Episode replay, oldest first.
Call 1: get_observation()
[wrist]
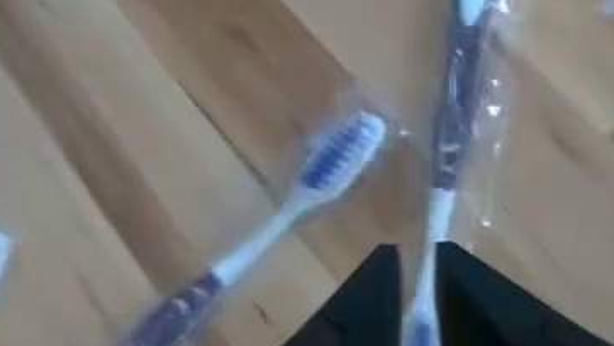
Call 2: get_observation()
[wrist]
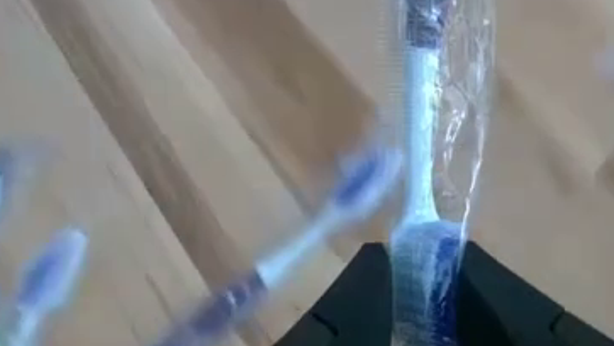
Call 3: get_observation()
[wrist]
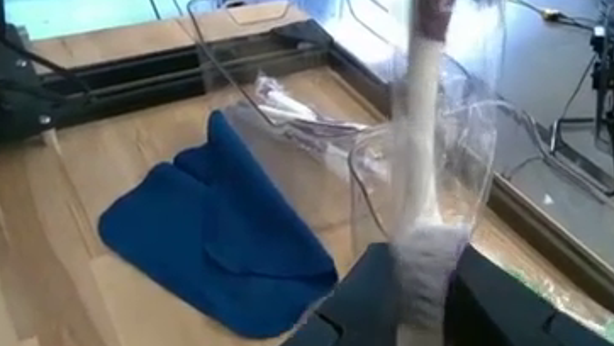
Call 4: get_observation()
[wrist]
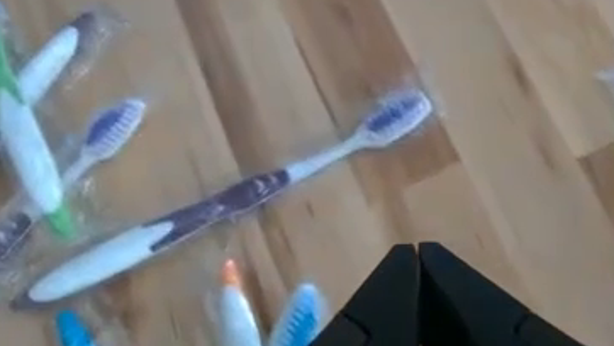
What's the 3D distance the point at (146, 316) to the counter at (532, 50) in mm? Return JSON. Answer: {"result_mm": 196}
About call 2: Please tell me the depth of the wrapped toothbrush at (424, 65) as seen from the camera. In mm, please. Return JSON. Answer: {"result_mm": 109}
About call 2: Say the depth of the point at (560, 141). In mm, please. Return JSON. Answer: {"result_mm": 181}
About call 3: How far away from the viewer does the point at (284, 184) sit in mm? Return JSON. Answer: {"result_mm": 497}
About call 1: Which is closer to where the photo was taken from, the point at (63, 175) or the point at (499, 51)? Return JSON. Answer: {"result": "point at (499, 51)"}
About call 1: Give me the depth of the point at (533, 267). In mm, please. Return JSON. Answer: {"result_mm": 145}
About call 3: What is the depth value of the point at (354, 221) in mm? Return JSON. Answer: {"result_mm": 462}
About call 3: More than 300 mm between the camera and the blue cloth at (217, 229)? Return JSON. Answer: {"result": true}
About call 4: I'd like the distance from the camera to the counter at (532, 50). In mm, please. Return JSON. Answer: {"result_mm": 232}
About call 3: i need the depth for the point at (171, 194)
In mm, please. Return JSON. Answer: {"result_mm": 480}
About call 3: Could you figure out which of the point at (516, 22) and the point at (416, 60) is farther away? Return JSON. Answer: {"result": "point at (516, 22)"}
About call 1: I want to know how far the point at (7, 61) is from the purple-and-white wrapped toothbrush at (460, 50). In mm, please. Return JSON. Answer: {"result_mm": 155}
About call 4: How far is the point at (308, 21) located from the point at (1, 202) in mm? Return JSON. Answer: {"result_mm": 150}
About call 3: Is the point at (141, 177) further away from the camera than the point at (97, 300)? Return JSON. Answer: {"result": true}
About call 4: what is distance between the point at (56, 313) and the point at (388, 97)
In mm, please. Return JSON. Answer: {"result_mm": 160}
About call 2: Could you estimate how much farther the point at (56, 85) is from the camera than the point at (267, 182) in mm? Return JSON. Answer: {"result_mm": 36}
